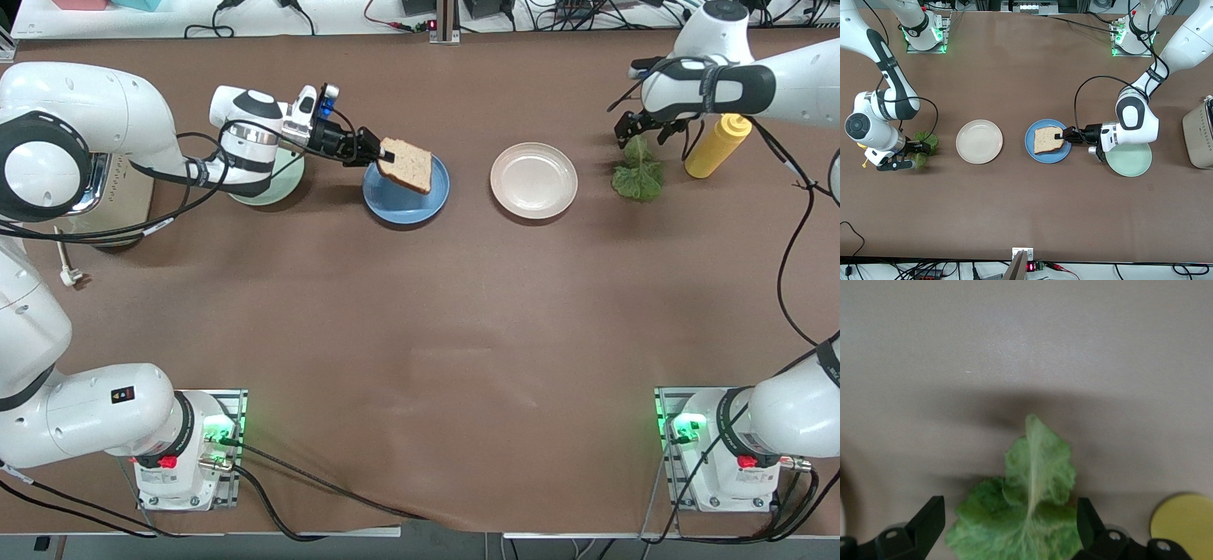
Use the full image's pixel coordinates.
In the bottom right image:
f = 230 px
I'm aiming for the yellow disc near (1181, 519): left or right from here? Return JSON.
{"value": "right"}
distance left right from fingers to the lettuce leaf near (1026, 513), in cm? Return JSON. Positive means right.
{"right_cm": 1.0}
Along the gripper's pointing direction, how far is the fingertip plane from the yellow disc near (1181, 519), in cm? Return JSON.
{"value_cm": 2.8}
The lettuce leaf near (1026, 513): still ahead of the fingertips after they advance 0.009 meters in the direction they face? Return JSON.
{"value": true}
